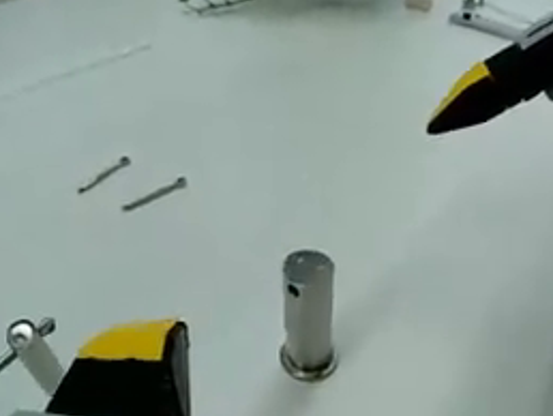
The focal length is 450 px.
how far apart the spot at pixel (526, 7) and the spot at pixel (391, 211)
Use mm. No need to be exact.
About 1011 millimetres

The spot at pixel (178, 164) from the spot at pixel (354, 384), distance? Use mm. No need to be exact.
About 215 millimetres

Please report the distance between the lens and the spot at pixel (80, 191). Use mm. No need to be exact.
About 312 millimetres

